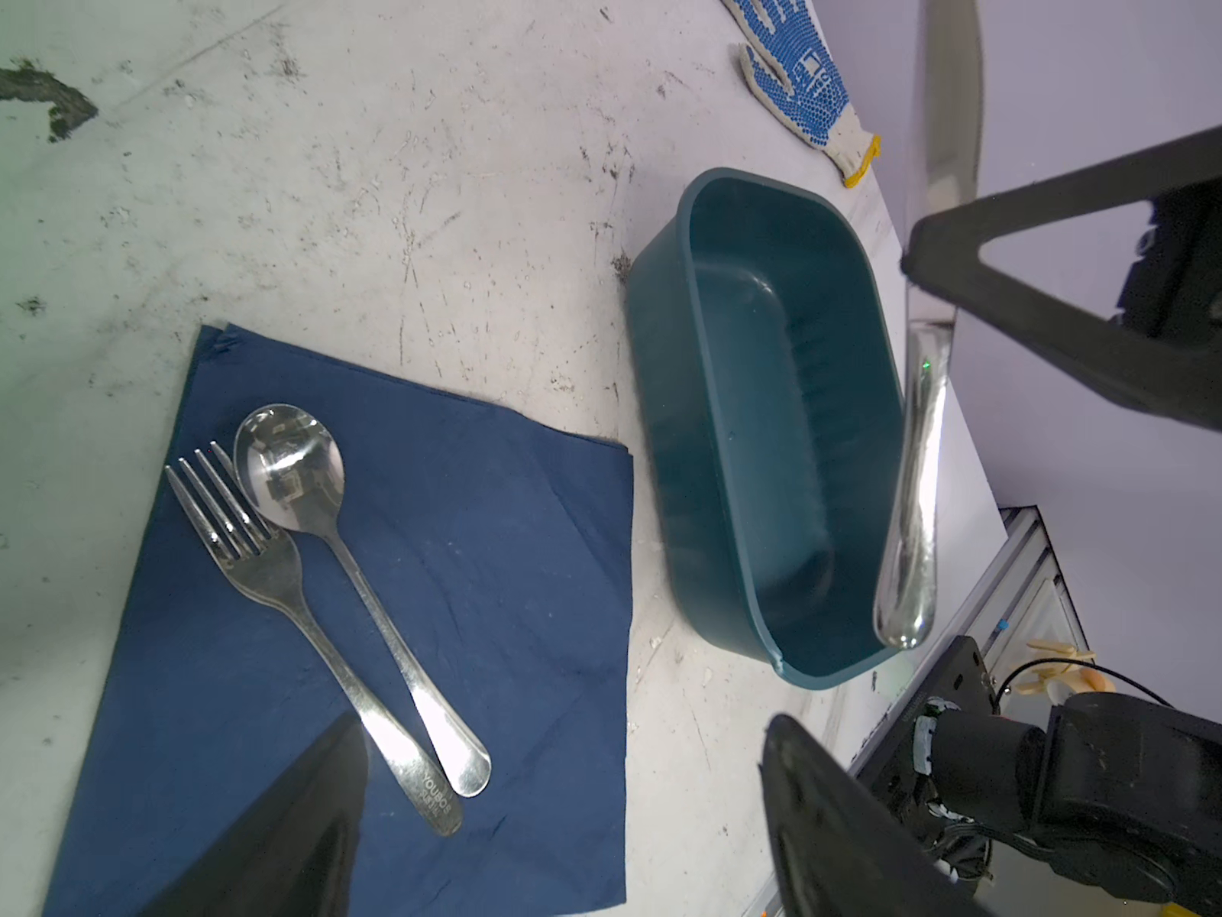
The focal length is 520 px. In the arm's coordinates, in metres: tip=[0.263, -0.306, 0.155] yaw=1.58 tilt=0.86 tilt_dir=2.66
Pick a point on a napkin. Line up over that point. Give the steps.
Napkin: pixel (500, 557)
Spot straight below the gripper: (404, 669)
Error right in the image ≈ 0.039 m
Error up in the image ≈ 0.043 m
Image right, in the arm's axes = (cos(yaw), sin(yaw)) = (cos(1.58), sin(1.58)) = (-0.009, 1.000)
Image up, in the arm's axes = (-sin(yaw), cos(yaw)) = (-1.000, -0.009)
Move = error right * image right + error up * image up = 0.039 * (-0.009, 1.000) + 0.043 * (-1.000, -0.009) = (-0.043, 0.039) m
Target = tip + move = (0.263, -0.306) + (-0.043, 0.039) = (0.220, -0.267) m
Length of the move = sqrt((-0.043)^2 + 0.039^2) = 0.058 m
Lined up to begin with (within 0.02 m)? 0.058 >= 0.02, so no
